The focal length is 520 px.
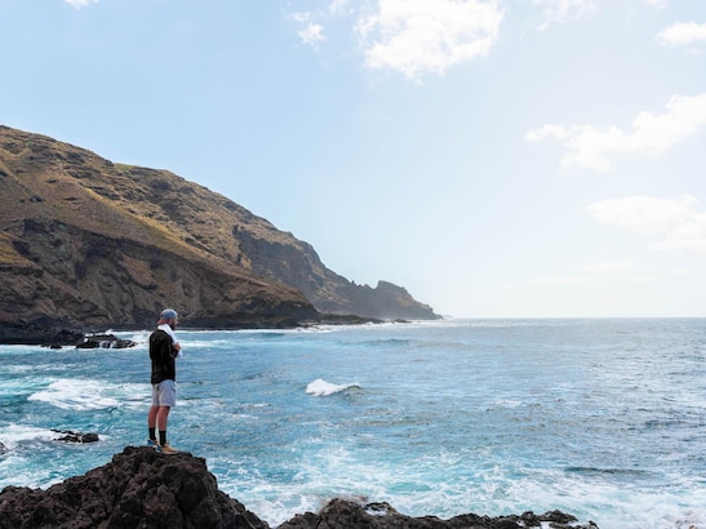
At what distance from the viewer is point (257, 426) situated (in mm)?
23308

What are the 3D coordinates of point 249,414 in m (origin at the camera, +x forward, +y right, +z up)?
(26.00, -5.16, -7.54)

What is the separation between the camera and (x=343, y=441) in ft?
68.4

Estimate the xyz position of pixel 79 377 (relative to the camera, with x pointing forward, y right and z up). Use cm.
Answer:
(3922, -2046, -847)

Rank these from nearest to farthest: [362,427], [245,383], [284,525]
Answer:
[284,525], [362,427], [245,383]

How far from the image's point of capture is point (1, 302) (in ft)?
263

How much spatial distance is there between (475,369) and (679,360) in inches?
1130

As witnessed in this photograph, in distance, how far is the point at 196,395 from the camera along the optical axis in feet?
105

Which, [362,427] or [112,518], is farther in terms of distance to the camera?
[362,427]

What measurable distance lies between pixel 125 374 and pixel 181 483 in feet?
120

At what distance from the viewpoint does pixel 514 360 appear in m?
57.6

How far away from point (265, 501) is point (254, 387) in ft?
74.3

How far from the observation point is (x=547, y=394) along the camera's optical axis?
3354cm

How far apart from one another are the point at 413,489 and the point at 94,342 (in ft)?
204

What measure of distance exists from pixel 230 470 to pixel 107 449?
5.20 meters

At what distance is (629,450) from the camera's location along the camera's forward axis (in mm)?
19825

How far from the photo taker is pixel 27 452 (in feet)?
60.4

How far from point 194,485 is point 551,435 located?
59.2 feet

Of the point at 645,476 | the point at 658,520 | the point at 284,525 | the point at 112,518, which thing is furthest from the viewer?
the point at 645,476

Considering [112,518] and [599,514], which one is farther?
[599,514]

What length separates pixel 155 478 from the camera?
8.38 m

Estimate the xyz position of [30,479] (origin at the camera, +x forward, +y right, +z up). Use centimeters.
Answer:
(1537, -944, -630)

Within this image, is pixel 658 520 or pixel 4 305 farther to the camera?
pixel 4 305
